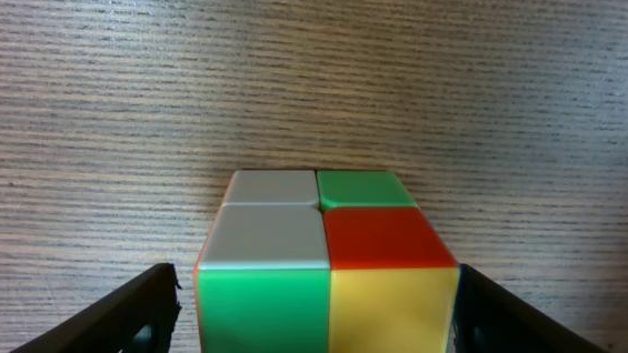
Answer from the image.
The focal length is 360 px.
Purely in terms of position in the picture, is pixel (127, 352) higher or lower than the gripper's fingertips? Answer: In the picture, pixel (127, 352) appears lower than the gripper's fingertips.
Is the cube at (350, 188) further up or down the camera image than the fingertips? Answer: In the camera image, the cube at (350, 188) appears further up.
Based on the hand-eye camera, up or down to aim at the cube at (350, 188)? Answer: Camera frame says up.
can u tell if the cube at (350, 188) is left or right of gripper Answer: Going by the photo, right.
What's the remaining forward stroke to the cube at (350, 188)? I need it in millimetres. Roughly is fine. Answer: Still 13 mm.
